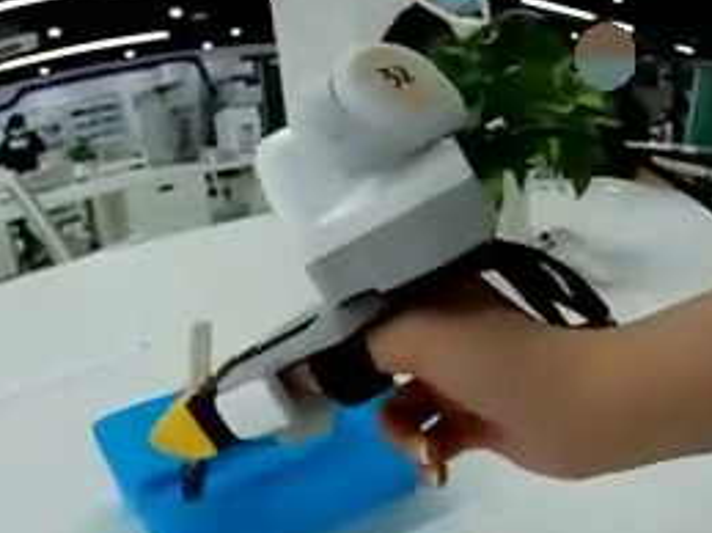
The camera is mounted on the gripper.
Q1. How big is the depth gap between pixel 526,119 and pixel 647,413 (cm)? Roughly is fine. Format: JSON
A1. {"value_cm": 50}

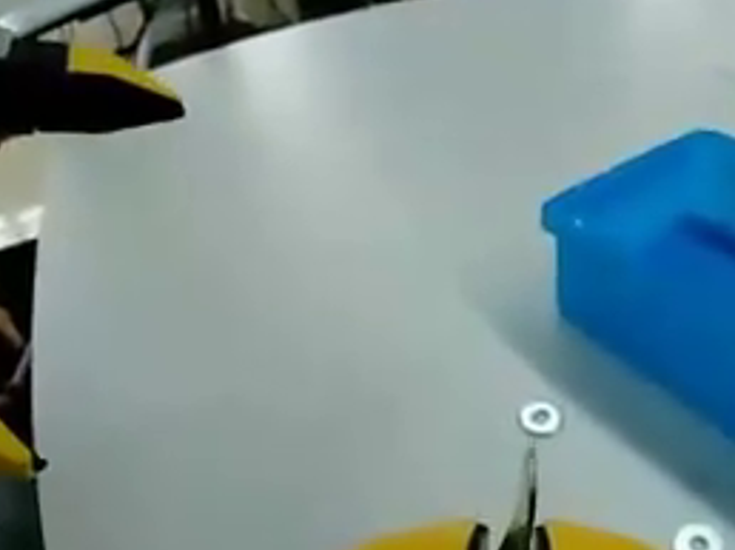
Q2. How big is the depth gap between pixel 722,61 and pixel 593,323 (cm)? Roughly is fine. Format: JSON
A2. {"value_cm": 24}

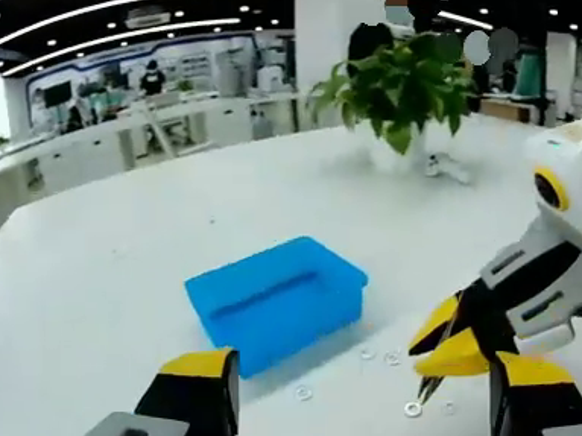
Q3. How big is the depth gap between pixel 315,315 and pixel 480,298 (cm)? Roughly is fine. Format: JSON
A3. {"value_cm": 13}

